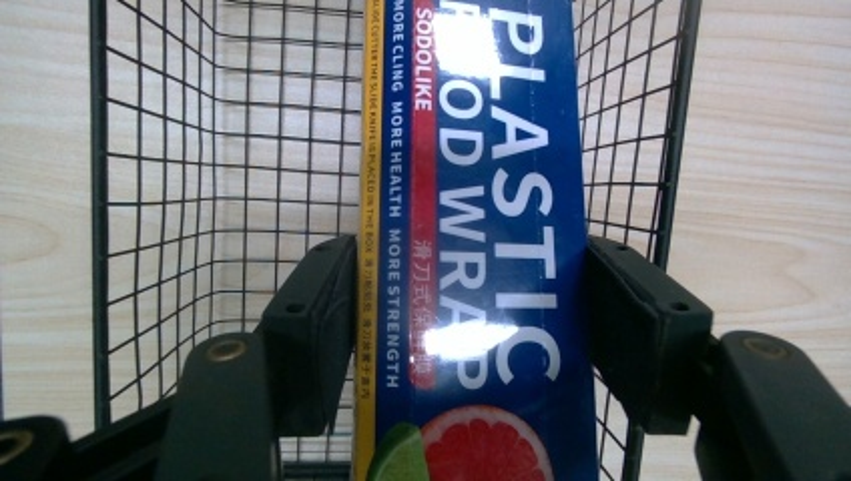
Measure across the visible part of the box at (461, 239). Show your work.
Actual size ≈ 4.5 cm
Edges: (360, 239), (585, 239)
Size in pixels = 585 − 360 = 225 px
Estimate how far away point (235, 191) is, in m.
0.179
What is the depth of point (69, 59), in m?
0.167
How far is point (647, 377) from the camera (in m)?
0.071
